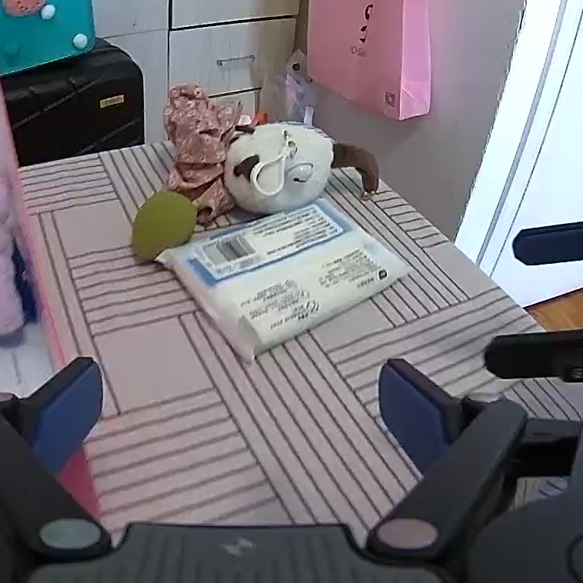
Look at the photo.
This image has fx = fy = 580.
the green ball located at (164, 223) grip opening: 2.0 inches
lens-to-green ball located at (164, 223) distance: 15.1 inches
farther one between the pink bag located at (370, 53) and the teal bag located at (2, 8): the pink bag
